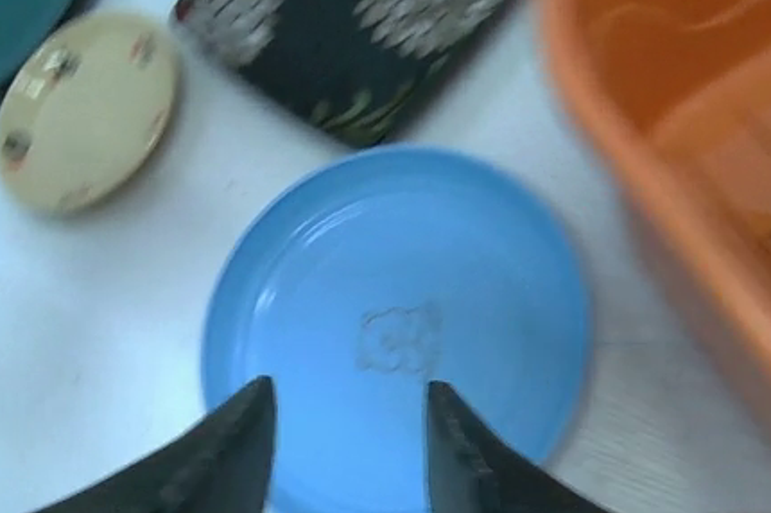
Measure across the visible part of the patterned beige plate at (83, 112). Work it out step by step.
Real span ≈ 15.5 cm
Opposite edges: (7, 190), (167, 30)
Span in pixels = √((167 − 7)² + (190 − 30)²) = 226 px
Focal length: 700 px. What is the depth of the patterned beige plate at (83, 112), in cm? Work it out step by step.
Distance = focal length × real span / span in pixels = 700 × 15.5 / 226 = 48.0 cm
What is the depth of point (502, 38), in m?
0.388
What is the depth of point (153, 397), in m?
0.404
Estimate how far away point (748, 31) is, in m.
0.293
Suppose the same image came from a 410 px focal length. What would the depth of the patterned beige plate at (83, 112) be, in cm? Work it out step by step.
Distance = focal length × real span / span in pixels = 410 × 15.5 / 226 = 28.1 cm
